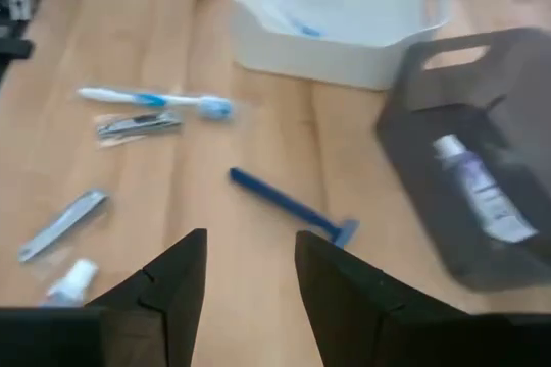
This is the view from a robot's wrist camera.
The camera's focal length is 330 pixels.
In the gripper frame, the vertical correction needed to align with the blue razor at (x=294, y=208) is 5.7 cm down.
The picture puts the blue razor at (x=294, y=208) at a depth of 27.0 cm.
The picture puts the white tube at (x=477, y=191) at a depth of 27.2 cm.
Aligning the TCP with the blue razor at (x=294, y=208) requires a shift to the right.
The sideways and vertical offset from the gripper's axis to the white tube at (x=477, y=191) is 19.6 cm right and 4.4 cm down.
